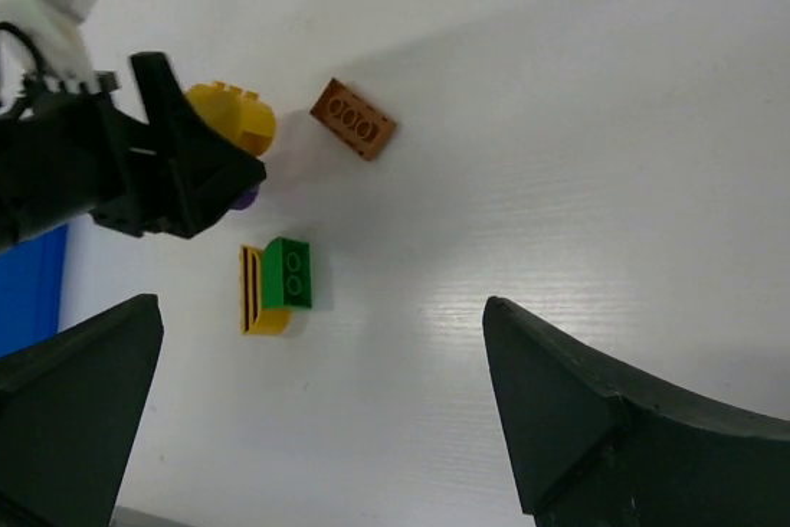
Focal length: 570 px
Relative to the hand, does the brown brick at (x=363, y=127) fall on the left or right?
Right.
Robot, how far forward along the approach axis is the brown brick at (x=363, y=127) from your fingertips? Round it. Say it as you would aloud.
Twenty-two centimetres.
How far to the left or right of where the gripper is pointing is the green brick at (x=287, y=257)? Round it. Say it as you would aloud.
Three centimetres to the left.
